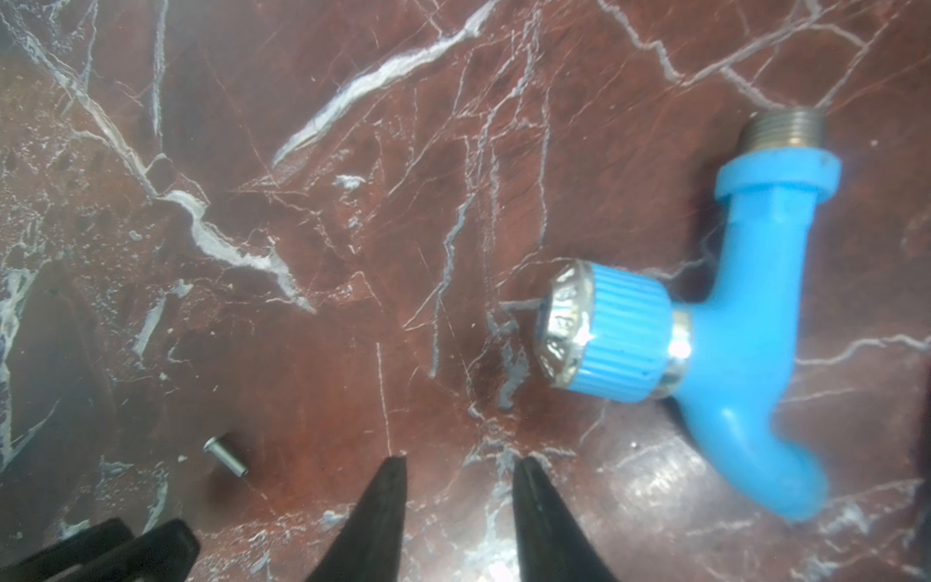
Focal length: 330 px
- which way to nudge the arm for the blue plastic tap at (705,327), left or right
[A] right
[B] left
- [A] right
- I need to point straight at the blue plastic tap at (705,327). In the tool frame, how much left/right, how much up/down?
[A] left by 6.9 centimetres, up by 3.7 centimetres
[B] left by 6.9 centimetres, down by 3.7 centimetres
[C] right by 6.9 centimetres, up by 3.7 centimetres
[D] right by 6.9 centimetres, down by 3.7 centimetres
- [C] right by 6.9 centimetres, up by 3.7 centimetres
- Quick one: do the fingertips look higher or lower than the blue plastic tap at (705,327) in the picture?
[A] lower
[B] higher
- [A] lower
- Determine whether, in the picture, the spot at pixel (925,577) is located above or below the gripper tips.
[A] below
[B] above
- [A] below
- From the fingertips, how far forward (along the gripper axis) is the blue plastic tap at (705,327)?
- 1.6 centimetres
